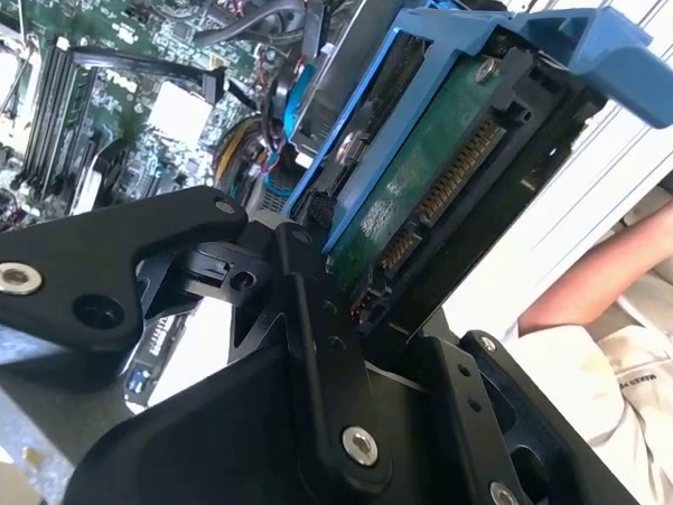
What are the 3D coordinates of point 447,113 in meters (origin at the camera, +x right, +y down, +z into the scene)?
(0.025, -0.032, 0.102)

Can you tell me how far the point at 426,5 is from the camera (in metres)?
0.241

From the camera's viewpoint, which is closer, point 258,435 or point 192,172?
point 258,435

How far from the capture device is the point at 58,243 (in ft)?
0.237

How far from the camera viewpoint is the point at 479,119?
89 mm

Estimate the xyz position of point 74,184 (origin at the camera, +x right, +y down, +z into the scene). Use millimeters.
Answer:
(-246, -64, 408)

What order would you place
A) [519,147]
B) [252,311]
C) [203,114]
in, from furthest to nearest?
1. [203,114]
2. [252,311]
3. [519,147]

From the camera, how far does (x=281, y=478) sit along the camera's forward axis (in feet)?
0.202

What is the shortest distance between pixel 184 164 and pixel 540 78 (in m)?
0.384

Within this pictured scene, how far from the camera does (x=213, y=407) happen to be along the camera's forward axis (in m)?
0.066

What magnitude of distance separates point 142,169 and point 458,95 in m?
0.383

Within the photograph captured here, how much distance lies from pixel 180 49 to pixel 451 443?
38.1 centimetres

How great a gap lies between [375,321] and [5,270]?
0.237 ft

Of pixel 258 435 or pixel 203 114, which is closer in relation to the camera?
pixel 258 435

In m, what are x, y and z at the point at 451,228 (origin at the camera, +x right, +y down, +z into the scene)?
(0.024, -0.005, 0.093)

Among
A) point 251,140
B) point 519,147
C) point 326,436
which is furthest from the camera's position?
point 251,140

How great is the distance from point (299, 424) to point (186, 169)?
39.1 centimetres

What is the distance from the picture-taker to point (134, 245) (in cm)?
8.1

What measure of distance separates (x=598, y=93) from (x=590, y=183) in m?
0.444

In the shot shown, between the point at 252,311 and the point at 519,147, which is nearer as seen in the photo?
the point at 519,147

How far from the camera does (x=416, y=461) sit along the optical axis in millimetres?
75

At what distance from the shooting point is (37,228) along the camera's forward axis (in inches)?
2.86

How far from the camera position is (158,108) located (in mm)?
382
